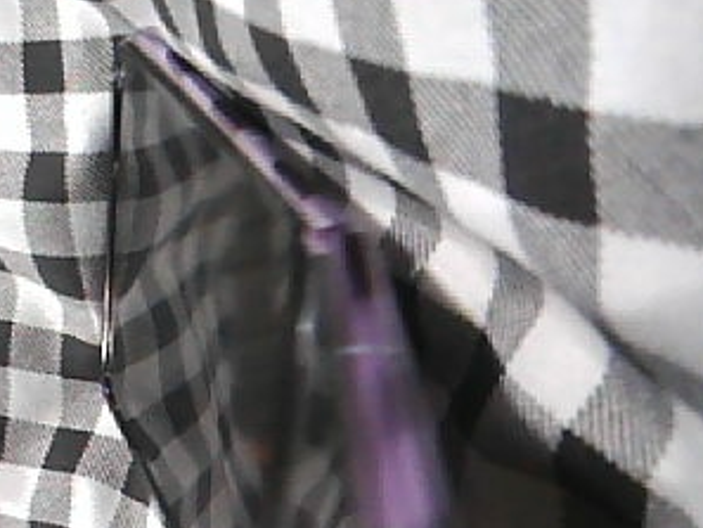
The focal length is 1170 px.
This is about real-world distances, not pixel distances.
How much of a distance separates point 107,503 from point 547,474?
129 mm

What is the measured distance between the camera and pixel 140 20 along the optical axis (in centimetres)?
18.4

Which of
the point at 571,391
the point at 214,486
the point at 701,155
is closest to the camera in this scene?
the point at 701,155

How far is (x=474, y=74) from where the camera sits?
0.299ft

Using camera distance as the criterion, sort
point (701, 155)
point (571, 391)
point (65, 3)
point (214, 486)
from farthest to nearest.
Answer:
point (65, 3)
point (214, 486)
point (571, 391)
point (701, 155)

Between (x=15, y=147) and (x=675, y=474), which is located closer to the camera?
(x=675, y=474)

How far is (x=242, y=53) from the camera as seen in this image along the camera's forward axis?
128mm

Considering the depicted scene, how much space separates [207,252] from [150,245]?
0.108 ft

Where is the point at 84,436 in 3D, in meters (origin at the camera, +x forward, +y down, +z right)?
(0.224, 0.034, -0.052)

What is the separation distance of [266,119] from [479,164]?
5.7 centimetres

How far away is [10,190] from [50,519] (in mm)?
64

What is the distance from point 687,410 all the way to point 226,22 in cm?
6.6

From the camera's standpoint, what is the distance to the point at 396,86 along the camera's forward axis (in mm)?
100

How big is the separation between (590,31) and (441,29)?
1.6 centimetres

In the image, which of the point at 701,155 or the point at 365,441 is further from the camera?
the point at 365,441

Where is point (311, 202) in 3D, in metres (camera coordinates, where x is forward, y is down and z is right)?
(0.126, -0.007, -0.004)

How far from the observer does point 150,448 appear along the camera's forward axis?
0.19m

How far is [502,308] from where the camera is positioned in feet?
0.35

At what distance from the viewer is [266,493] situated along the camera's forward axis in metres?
0.13

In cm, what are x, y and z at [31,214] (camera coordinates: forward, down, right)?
(21.3, -0.9, -5.9)

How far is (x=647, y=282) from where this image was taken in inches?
3.30

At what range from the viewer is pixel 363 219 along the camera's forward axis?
124mm
